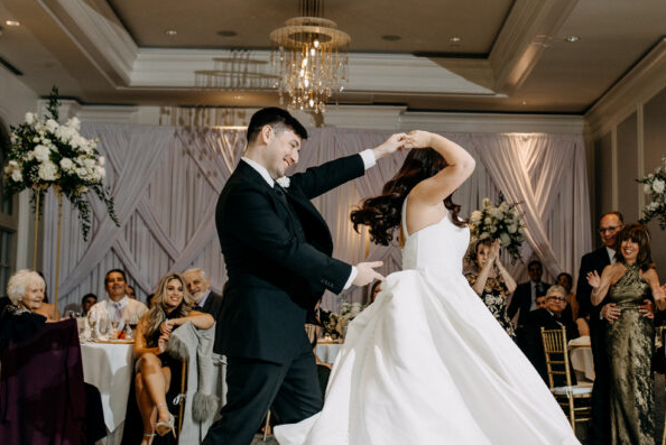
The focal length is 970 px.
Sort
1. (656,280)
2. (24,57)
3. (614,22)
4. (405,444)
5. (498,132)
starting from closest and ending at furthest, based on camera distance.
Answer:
(405,444)
(656,280)
(614,22)
(24,57)
(498,132)

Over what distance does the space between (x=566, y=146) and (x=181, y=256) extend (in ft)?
16.4

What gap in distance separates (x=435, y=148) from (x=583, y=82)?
763 cm

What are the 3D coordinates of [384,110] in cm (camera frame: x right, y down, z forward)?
(64, -139, 1203)

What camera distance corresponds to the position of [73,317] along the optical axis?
6.52 m

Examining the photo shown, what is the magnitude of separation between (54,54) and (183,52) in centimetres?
151

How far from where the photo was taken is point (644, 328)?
263 inches

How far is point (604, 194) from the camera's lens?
480 inches

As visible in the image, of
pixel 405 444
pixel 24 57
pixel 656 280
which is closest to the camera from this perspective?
pixel 405 444

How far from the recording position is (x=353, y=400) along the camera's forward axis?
3.67 metres

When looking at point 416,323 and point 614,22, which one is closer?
point 416,323

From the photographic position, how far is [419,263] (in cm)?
395

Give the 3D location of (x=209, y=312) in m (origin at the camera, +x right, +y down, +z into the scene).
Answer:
(-0.99, 0.72, 7.87)

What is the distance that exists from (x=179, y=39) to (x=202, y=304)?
385 cm

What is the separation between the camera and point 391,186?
4291 millimetres

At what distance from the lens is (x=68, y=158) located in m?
7.98

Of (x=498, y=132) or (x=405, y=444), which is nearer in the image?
(x=405, y=444)

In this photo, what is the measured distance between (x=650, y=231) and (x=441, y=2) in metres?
3.53

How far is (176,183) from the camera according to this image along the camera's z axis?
11915 millimetres

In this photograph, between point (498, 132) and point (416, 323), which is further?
point (498, 132)

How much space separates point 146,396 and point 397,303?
337 centimetres

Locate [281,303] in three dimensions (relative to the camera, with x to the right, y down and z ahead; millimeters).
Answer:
(-184, 294, 3563)

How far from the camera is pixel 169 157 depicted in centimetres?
1195
